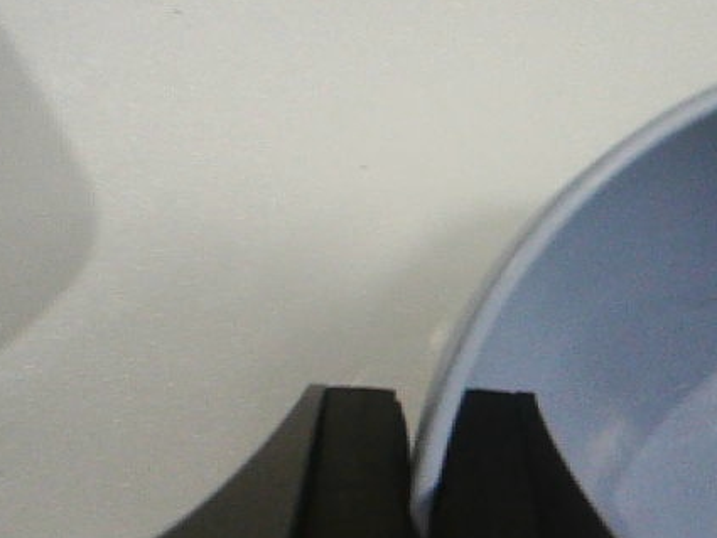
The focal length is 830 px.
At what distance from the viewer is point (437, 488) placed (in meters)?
0.096

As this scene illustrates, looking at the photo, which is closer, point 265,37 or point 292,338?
point 292,338

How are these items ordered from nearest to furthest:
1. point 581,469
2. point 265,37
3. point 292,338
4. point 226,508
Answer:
point 226,508 < point 581,469 < point 292,338 < point 265,37

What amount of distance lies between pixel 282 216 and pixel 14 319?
0.338 feet

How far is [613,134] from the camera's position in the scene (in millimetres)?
336

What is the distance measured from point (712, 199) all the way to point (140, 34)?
0.841 feet

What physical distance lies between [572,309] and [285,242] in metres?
0.185

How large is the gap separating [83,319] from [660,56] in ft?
0.835

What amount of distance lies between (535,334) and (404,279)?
0.563 ft

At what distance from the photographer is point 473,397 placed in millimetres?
114

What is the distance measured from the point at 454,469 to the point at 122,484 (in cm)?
23.4

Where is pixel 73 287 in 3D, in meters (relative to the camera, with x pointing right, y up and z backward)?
(-0.105, -0.007, -0.316)

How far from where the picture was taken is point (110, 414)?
30.8 cm

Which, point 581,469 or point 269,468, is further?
point 581,469

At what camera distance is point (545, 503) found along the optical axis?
3.50 inches

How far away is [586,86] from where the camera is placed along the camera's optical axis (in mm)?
339

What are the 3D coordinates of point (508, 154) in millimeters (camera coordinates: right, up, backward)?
(61, 47, -332)

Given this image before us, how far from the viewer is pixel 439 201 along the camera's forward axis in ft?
1.075

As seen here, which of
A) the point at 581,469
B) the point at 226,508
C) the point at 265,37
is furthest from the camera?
the point at 265,37

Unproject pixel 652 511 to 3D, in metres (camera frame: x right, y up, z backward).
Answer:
(0.059, -0.049, -0.163)

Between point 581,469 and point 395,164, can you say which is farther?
point 395,164

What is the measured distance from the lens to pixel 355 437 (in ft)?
0.341

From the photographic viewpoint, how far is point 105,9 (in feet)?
1.105
